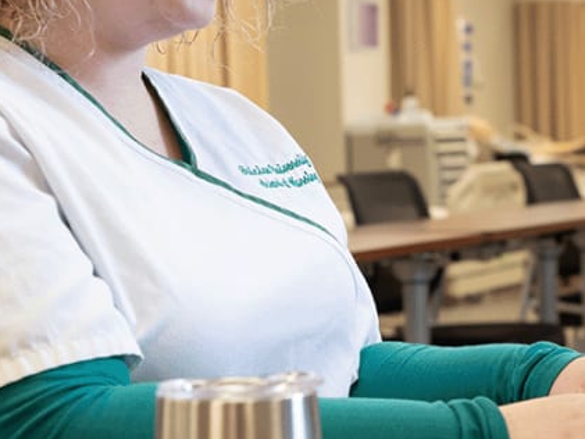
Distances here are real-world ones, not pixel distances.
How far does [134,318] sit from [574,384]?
393mm

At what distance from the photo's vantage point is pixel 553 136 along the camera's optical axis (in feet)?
49.5

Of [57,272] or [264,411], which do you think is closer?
[264,411]

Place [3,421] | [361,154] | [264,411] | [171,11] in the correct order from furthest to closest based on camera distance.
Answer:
[361,154] > [171,11] > [3,421] > [264,411]

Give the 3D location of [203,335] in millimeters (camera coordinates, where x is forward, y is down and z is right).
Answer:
(1294, 87, -67)

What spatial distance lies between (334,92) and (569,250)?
474 cm

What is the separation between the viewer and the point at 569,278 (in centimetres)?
665

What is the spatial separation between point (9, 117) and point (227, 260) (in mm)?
201

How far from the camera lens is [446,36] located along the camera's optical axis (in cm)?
1221

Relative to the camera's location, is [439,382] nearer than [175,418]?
No

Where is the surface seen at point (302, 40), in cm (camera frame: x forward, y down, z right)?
(1140, -119, 6)

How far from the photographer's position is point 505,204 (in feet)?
31.1

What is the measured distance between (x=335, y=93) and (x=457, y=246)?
20.8 feet

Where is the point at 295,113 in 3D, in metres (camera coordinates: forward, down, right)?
(11.51, -0.72, 0.02)

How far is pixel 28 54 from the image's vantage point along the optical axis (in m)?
1.37

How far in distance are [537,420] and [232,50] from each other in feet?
24.2

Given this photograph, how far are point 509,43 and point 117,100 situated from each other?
13761 mm

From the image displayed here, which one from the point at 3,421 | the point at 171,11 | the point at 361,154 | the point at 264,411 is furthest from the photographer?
the point at 361,154

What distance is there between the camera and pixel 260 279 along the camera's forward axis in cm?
135

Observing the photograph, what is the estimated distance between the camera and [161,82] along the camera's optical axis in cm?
154

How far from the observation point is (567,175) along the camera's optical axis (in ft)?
22.9

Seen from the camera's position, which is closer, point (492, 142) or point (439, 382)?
point (439, 382)

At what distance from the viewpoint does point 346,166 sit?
11.4 m
